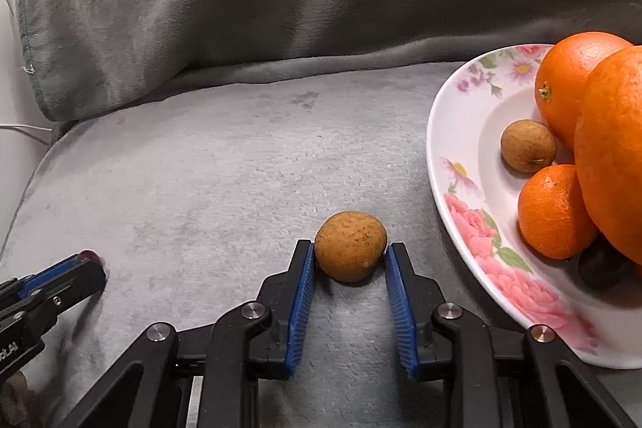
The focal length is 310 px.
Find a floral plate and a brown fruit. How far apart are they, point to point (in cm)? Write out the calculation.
Floral plate: pixel (498, 92), depth: about 15.2 cm
Brown fruit: pixel (351, 242), depth: about 11.3 cm
Difference across the image: about 10.5 cm
Depth difference = 15.2 - 11.3 = 3.9 cm
Straight-line distance = sqrt(difference across the image^2 + depth difference^2) = sqrt(10.5^2 + 3.9^2) = 11.2 cm
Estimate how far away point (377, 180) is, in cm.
15.3
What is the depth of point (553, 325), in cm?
7.2
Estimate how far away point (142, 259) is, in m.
0.14
